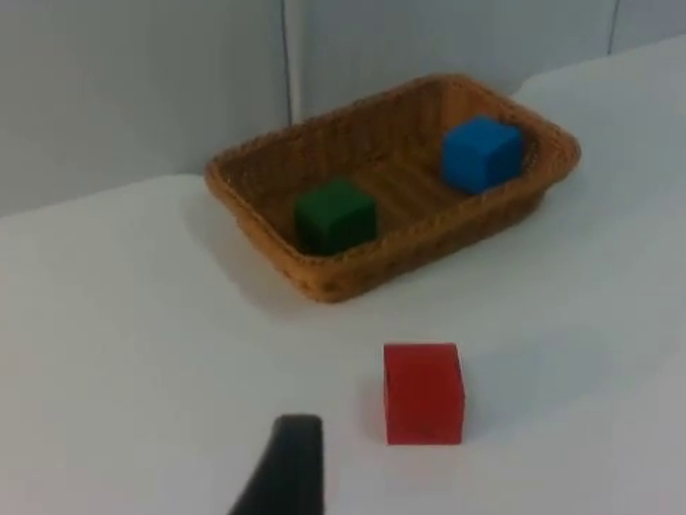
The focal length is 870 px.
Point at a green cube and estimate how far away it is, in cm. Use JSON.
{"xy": [333, 216], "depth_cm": 69.1}
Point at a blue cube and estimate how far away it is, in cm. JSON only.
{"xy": [485, 149], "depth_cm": 75.7}
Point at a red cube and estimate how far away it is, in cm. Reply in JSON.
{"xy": [425, 391], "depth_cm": 56.0}
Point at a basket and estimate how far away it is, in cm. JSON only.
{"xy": [381, 141], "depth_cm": 84.2}
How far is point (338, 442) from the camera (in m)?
0.591
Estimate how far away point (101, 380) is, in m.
0.646
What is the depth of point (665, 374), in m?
0.629
